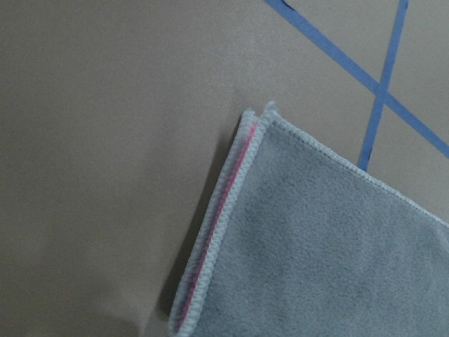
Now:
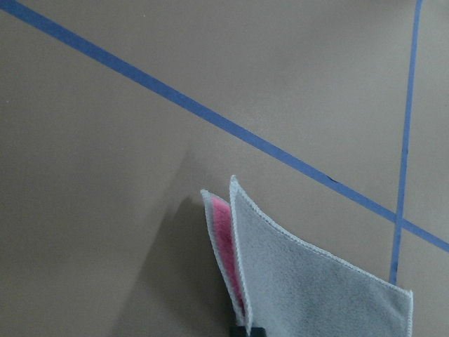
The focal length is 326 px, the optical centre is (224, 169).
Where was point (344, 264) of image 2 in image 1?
[285, 122]
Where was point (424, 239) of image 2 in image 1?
[414, 128]
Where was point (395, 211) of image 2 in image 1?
[378, 80]
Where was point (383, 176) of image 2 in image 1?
[366, 26]
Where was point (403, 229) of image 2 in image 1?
[385, 105]
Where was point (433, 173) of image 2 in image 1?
[438, 47]
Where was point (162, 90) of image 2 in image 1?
out of view
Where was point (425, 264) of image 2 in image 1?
[410, 160]
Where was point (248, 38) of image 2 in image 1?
out of view
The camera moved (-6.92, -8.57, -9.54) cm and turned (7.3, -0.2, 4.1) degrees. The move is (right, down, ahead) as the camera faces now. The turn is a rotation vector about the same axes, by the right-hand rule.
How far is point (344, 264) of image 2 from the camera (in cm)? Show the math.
In image 1: (285, 122)
Lens distortion: small
Corrected for the turn = (285, 122) rotated by (-7.3, 0.2, -4.1) degrees = (284, 160)
Shift in y = 160 - 264 = -104 px
Pixels from centre = 160 - 169 = -9 px
Depth = (focal length * move down - pixels from centre * move ahead) / shift = (326 * (-8.57) - (-9) * (-9.54)) / (-104) = (-2793.82 - 85.86) / (-104) = -2879.68 / (-104) = 27.7 cm
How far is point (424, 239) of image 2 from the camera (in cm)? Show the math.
In image 1: (414, 128)
Lens distortion: small
Corrected for the turn = (414, 128) rotated by (-7.3, 0.2, -4.1) degrees = (412, 156)
Shift in y = 156 - 239 = -83 px
Pixels from centre = 156 - 169 = -13 px
Depth = (focal length * move down - pixels from centre * move ahead) / shift = (326 * (-8.57) - (-13) * (-9.54)) / (-83) = (-2793.82 - 124.02) / (-83) = -2917.84 / (-83) = 35.2 cm
